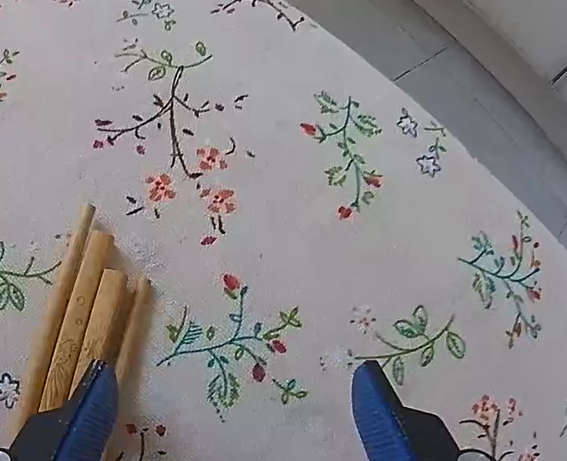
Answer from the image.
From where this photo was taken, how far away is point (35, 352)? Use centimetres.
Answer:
about 11.5 cm
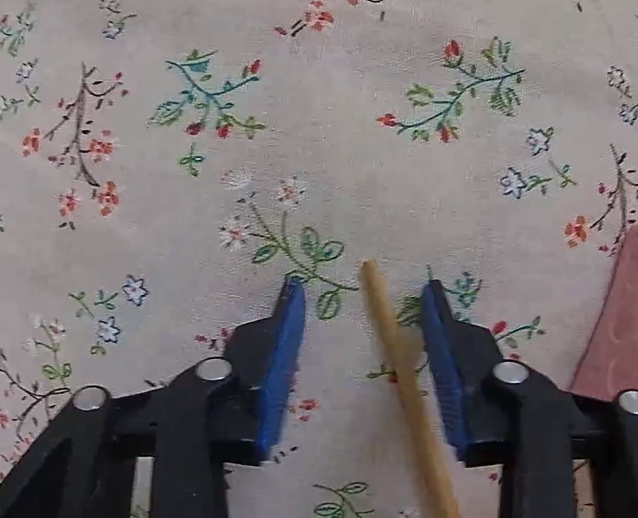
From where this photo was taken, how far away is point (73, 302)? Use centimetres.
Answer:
about 12.5 cm
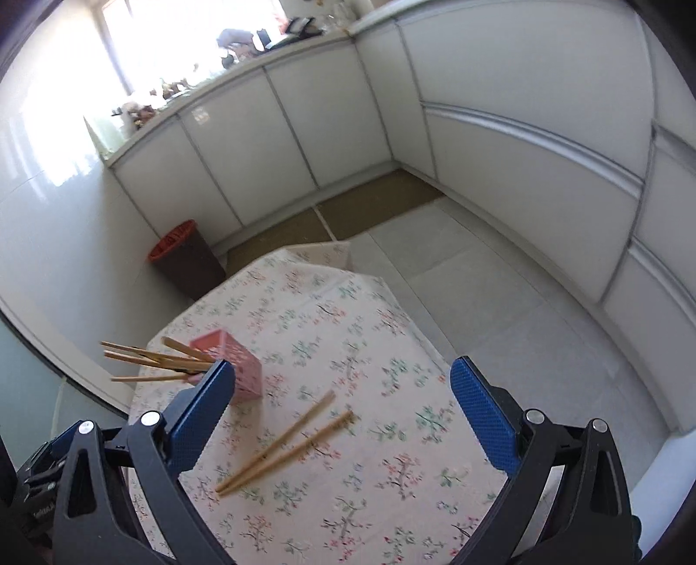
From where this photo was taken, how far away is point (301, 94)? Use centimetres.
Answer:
about 89.0 cm
